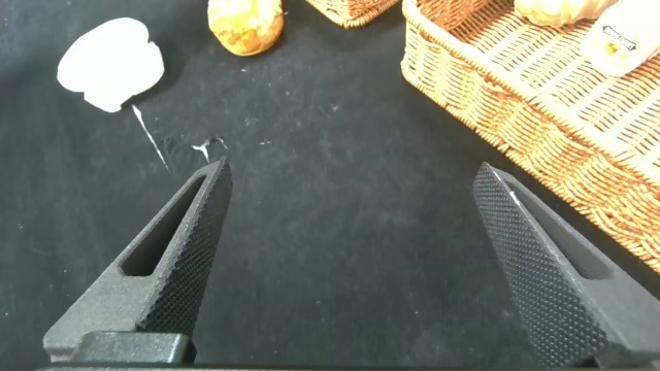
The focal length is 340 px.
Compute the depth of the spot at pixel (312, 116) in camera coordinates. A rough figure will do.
31cm.
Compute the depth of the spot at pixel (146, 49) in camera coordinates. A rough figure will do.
36cm.
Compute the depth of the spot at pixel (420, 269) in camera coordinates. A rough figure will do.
24cm.
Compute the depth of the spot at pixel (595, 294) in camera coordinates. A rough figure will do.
7cm.
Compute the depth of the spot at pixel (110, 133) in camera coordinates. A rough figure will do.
35cm.
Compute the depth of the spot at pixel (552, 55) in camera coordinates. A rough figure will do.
30cm.
